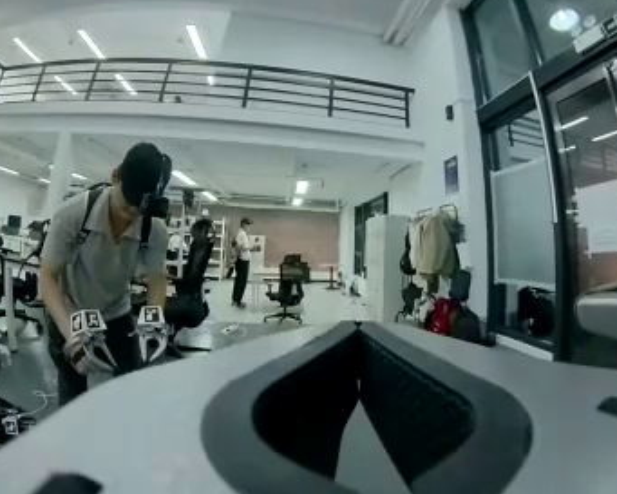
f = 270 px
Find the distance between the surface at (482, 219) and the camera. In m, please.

2.771 m

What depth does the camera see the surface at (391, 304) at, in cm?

418.5 cm

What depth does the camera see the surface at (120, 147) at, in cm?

401.8 cm

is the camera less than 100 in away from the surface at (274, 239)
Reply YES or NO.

NO

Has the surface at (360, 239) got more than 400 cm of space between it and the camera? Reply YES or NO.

YES

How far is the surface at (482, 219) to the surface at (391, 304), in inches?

78.3 in

